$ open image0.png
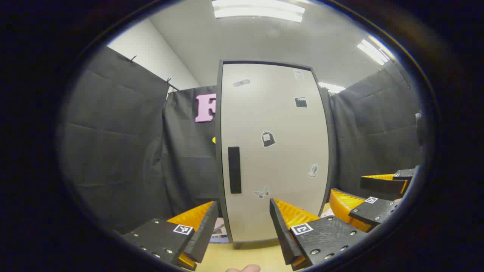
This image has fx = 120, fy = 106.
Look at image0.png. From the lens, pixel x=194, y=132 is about forty inches away.
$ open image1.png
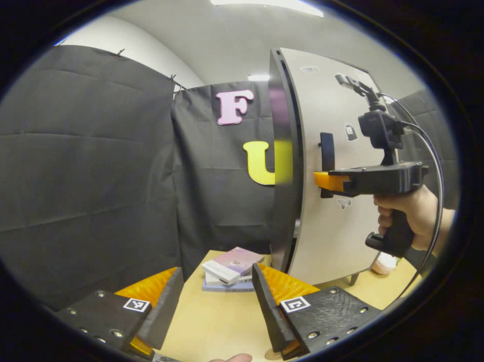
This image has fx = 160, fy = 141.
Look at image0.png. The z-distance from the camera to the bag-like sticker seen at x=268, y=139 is fourteen inches.
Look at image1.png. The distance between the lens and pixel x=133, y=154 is thirty inches.
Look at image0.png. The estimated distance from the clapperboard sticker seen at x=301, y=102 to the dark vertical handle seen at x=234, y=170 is fourteen inches.
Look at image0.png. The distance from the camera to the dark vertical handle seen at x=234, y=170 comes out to fourteen inches.
